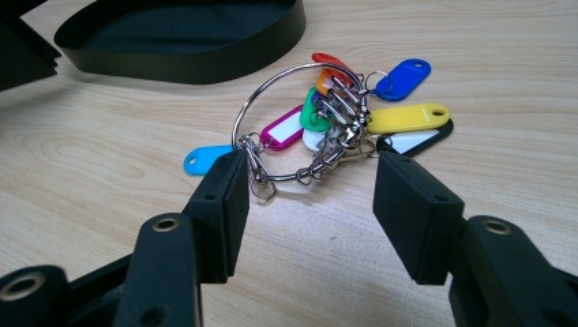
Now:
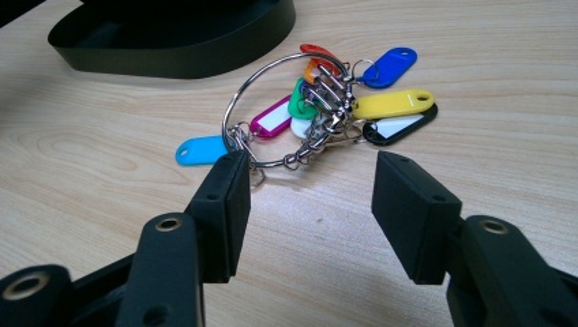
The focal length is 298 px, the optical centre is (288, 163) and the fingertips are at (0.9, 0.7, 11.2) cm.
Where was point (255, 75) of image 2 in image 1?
[266, 84]
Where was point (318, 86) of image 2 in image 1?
[331, 98]
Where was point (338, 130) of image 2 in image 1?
[353, 145]
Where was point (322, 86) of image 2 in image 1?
[336, 98]
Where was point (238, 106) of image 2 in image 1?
[248, 115]
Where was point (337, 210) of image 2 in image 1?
[351, 228]
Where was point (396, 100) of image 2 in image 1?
[410, 114]
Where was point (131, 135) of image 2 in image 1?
[138, 141]
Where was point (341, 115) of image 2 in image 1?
[356, 129]
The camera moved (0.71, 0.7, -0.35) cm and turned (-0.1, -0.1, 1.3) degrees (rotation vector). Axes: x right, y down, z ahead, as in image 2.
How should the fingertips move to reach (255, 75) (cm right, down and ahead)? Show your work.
Match in image 1: (266, 84)
Lens distortion: small
Corrected for the turn = (266, 84) rotated by (0.1, 0.1, -1.3) degrees = (265, 84)
Disparity in x = 265 − 255 = 10 px
Pixels from centre = 265 − 288 = -23 px
Depth = (focal length × move right − pixels from centre × move ahead) / disparity = (298 × 0.71 − (-23) × (-0.35)) / 10 = (211.58 − 8.05) / 10 = 203.53 / 10 = 20.4 cm
Right of the camera = (x − centre x) × depth / focal length = (255 − 288) × 20.4 / 298 = -2.3 cm
Down from the camera = (y − centre y) × depth / focal length = (75 − 163) × 20.4 / 298 = -6.0 cm
From the fingertips = (right, down, depth) − fingertips = (-2.3, -6.0, 20.4) − (0.9, 0.7, 11.2) = (-3.2, -6.7, 9.2) cm
Between the fingers? no
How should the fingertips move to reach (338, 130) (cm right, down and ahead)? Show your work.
Match in image 1: (353, 145)
Lens distortion: small
Corrected for the turn = (353, 145) rotated by (0.1, 0.1, -1.3) degrees = (353, 143)
Disparity in x = 353 − 338 = 15 px
Pixels from centre = 353 − 288 = 65 px
Depth = (focal length × move right − pixels from centre × move ahead) / disparity = (298 × 0.71 − 65 × (-0.35)) / 15 = (211.58 − (-22.75)) / 15 = 234.33 / 15 = 15.6 cm
Right of the camera = (x − centre x) × depth / focal length = (338 − 288) × 15.6 / 298 = 2.6 cm
Down from the camera = (y − centre y) × depth / focal length = (130 − 163) × 15.6 / 298 = -1.7 cm
From the fingertips = (right, down, depth) − fingertips = (2.6, -1.7, 15.6) − (0.9, 0.7, 11.2) = (1.7, -2.4, 4.4) cm
Between the fingers? no
